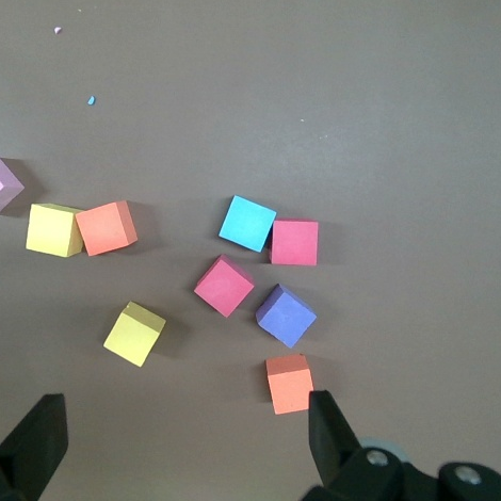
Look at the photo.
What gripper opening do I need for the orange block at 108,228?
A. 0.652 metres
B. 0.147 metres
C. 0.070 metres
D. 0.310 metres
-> C
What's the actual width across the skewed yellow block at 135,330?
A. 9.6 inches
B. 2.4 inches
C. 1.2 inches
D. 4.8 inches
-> B
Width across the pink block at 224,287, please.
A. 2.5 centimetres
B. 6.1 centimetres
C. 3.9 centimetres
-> B
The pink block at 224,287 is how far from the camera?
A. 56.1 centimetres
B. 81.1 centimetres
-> A
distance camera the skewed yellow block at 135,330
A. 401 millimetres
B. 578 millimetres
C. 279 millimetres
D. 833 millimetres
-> B
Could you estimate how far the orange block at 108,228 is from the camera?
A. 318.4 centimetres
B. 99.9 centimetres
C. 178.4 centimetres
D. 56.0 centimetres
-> D
